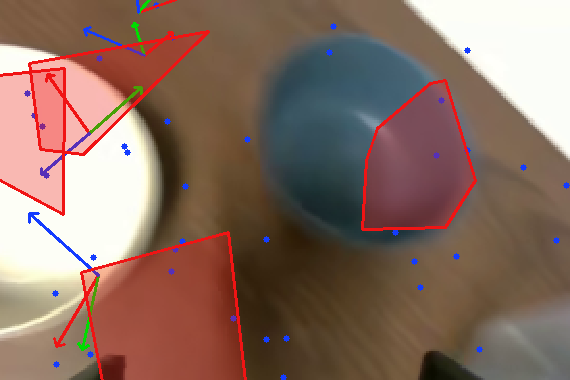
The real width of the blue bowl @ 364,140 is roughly 162 millimeters.
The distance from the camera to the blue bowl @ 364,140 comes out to 370 millimeters.
